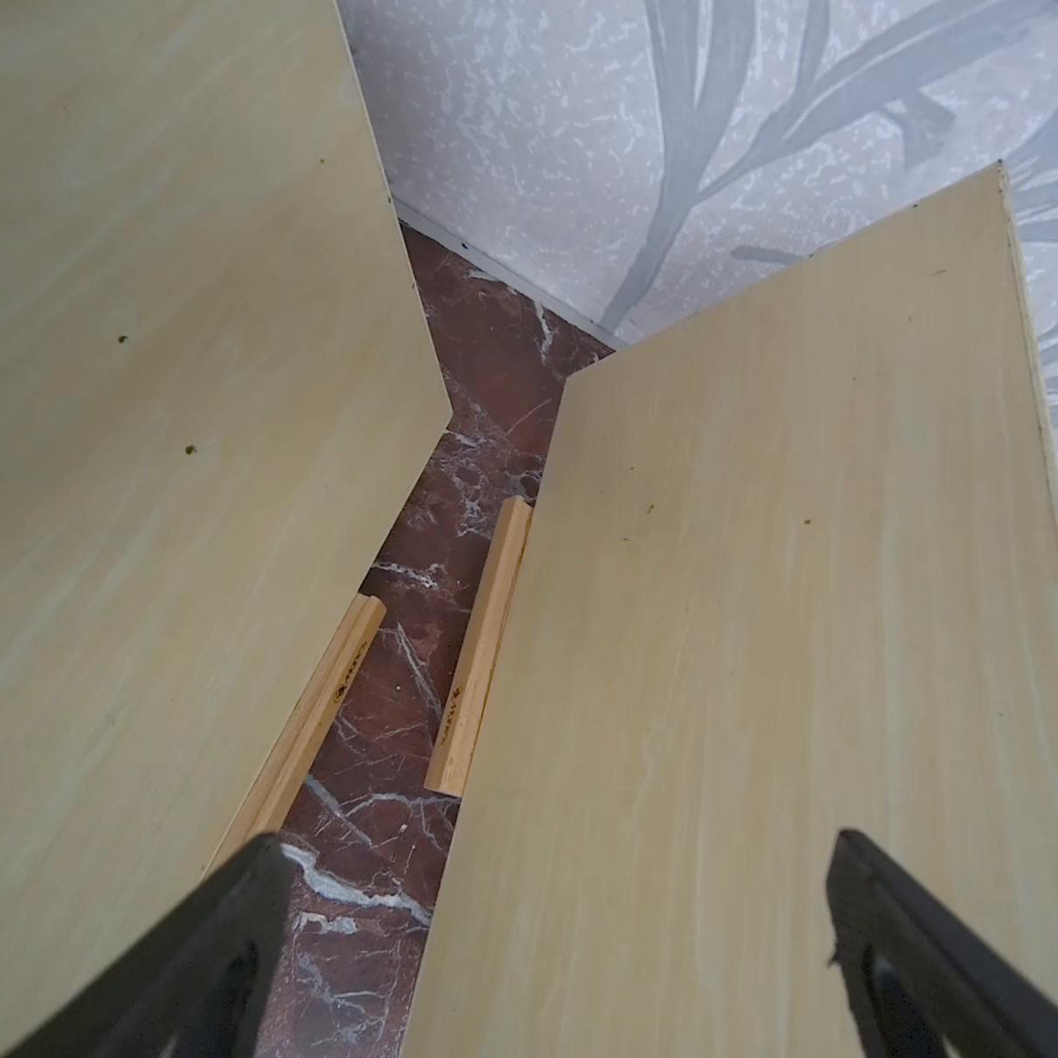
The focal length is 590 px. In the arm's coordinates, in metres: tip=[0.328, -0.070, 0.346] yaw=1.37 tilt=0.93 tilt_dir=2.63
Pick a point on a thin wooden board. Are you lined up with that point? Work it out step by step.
Thin wooden board: pixel (793, 644)
Going straight down, the gripper lands at: (359, 814)
Offset right in the picture ≈ 0.140 m
Offset up in the picture ≈ 0.062 m
Picture right, in the arm's axes = (cos(yaw), sin(yaw)) = (cos(1.37), sin(1.37)) = (0.199, 0.980)
Picture up, in the arm's axes = (-sin(yaw), cos(yaw)) = (-0.980, 0.199)
Move = offset right × picture right + offset up × picture up = 0.140 × (0.199, 0.980) + 0.062 × (-0.980, 0.199) = (-0.033, 0.150) m
Target = tip + move = (0.328, -0.070) + (-0.033, 0.150) = (0.295, 0.080) m
Distance to move = √((-0.033)² + 0.150²) = 0.154 m
Lined up (within 0.02 m)? 0.154 ≥ 0.02, so no
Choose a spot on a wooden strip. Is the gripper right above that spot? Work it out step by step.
Wooden strip: pixel (464, 714)
Going straight down, the gripper lands at: (359, 814)
Offset right in the picture ≈ 0.051 m
Offset up in the picture ≈ 0.054 m
Picture right, in the arm's axes = (cos(yaw), sin(yaw)) = (cos(1.37), sin(1.37)) = (0.199, 0.980)
Picture up, in the arm's axes = (-sin(yaw), cos(yaw)) = (-0.980, 0.199)
Move = offset right × picture right + offset up × picture up = 0.051 × (0.199, 0.980) + 0.054 × (-0.980, 0.199) = (-0.043, 0.061) m
Target = tip + move = (0.328, -0.070) + (-0.043, 0.061) = (0.285, -0.009) m
Distance to move = √((-0.043)² + 0.061²) = 0.075 m
Lined up (within 0.02 m)? 0.075 ≥ 0.02, so no
